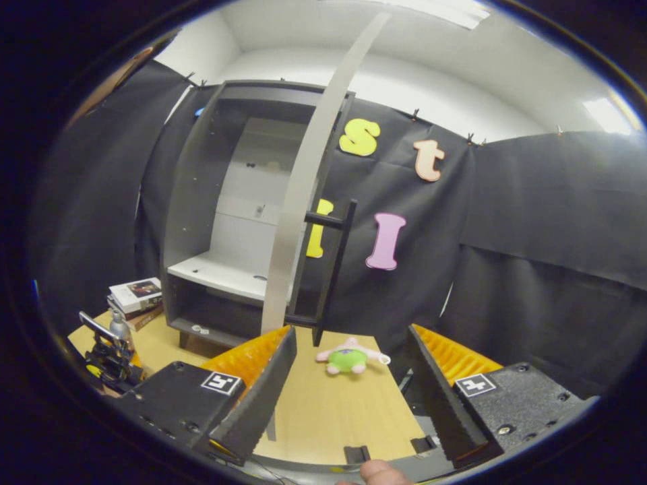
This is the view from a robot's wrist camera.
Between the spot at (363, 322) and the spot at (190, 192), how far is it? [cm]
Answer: 97.7 cm
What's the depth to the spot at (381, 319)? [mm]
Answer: 1002 mm
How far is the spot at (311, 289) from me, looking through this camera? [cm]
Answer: 99.8 cm
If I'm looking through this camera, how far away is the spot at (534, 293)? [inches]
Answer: 20.9 in
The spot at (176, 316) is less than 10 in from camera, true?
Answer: No
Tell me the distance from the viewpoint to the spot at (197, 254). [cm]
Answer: 62.9 cm
